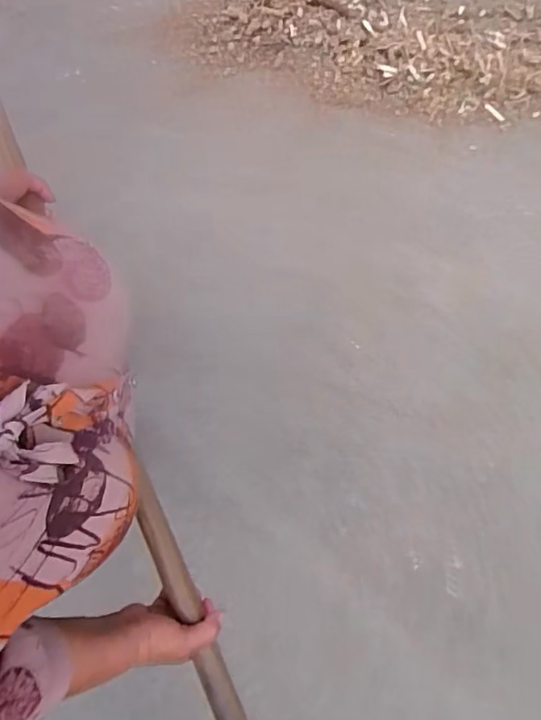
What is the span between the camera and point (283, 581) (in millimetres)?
1563

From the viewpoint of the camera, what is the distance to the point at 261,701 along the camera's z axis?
146.1 centimetres

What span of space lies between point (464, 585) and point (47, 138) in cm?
169.6

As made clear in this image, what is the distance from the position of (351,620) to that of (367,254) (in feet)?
3.337

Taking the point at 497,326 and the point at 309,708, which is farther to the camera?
the point at 497,326

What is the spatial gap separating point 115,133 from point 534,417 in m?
1.484

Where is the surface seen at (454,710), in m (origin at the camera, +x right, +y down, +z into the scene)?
(0.429, 0.828, 1.442)

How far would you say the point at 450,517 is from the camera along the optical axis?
1542 mm

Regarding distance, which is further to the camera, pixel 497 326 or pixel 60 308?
pixel 497 326

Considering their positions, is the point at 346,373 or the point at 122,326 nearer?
the point at 122,326

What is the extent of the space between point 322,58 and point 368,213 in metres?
0.526

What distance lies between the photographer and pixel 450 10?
188.4 centimetres

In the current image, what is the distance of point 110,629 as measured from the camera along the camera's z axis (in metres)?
0.605

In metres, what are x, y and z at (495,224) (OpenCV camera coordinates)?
(0.687, -0.426, 1.765)

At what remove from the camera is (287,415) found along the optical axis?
155.2cm

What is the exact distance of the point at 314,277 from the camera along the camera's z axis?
1.693 metres

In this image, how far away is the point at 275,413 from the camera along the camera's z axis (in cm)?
150.7

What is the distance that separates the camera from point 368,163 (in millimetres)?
1762

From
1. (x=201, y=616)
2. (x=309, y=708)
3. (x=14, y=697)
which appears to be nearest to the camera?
(x=14, y=697)

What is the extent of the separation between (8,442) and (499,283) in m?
1.701

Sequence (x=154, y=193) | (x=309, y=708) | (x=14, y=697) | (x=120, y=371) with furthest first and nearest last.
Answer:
(x=154, y=193) → (x=309, y=708) → (x=14, y=697) → (x=120, y=371)

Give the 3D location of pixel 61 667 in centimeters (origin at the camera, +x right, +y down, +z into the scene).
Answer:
(-19.6, 28.3, 52.9)

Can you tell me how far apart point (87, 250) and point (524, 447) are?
1.506m
